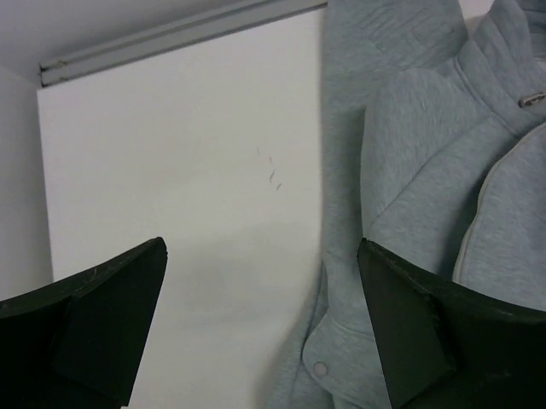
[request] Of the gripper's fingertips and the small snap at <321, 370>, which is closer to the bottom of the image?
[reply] the small snap at <321, 370>
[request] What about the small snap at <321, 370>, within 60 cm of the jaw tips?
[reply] yes
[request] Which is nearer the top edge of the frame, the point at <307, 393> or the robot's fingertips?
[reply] the robot's fingertips
